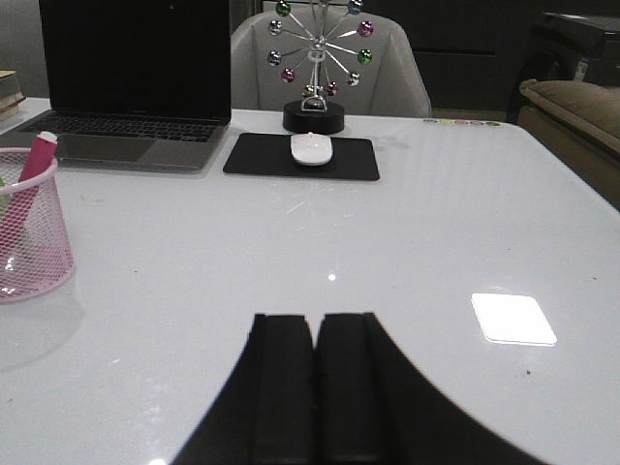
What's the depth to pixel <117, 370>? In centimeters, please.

About 32.7 centimeters.

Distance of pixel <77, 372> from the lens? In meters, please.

About 0.324 meters.

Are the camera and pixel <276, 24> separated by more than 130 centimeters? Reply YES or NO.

NO.

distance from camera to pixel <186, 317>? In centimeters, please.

About 37.6 centimeters.

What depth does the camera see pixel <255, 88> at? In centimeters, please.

About 101.7 centimeters.

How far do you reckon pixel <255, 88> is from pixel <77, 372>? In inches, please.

About 31.3 inches.

